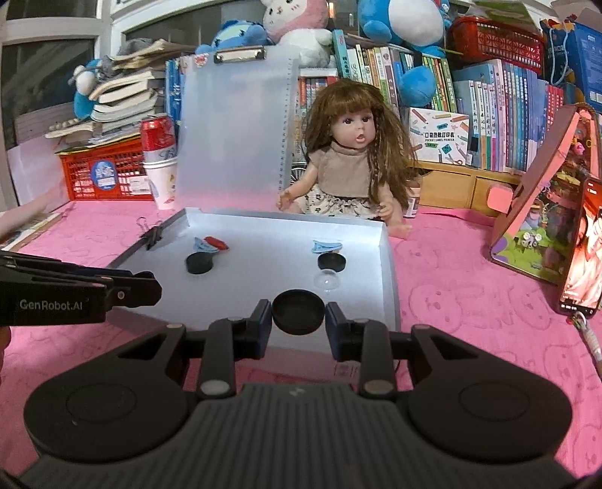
Q: Determine whether point 388,249 or point 152,209 is closer to the camera.
a: point 388,249
b: point 152,209
A: a
Q: Tell me how far into the scene point 234,277 sits, measured from the camera.
a: 0.309 m
b: 0.457 m
A: a
Q: I need to know: is point 484,230 over 0.7 m from the camera?
a: No
b: Yes
A: a
Q: i need the depth for point 494,167
a: 0.927 m
b: 4.151 m
c: 1.962 m
d: 0.438 m
A: d
